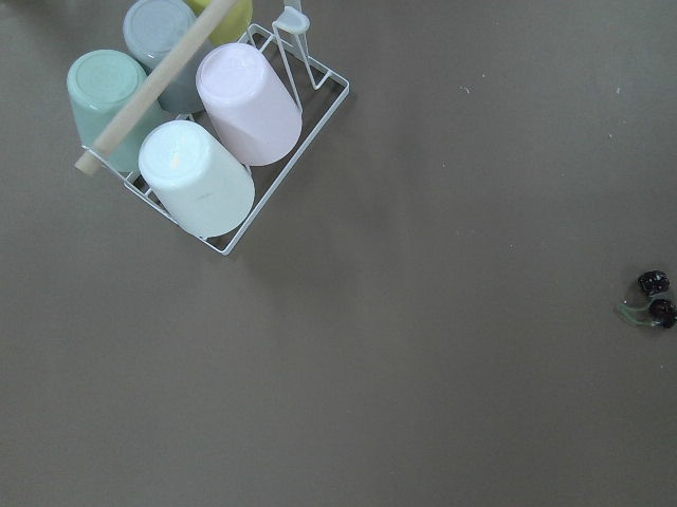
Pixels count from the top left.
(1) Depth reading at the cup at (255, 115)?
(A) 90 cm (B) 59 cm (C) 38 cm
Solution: C
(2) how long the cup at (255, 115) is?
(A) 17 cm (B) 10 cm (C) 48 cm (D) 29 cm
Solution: B
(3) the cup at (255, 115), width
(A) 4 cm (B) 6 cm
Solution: B
